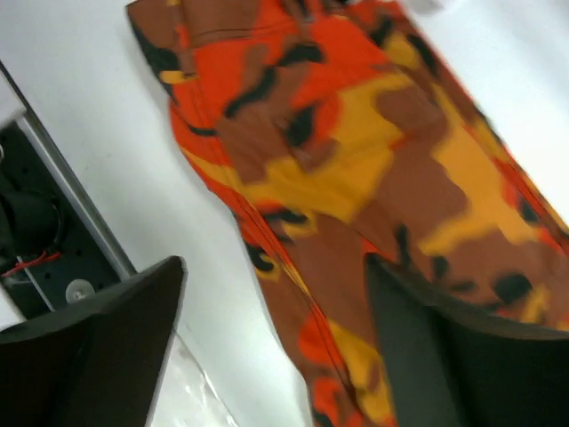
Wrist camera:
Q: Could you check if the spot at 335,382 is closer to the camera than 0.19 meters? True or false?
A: False.
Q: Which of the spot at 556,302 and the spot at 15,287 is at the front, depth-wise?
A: The spot at 556,302.
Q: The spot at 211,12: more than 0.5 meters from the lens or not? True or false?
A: False.
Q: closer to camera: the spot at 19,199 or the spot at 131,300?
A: The spot at 131,300.
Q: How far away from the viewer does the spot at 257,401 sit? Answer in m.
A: 0.331 meters.
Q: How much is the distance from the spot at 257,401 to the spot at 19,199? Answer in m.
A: 0.279 meters.
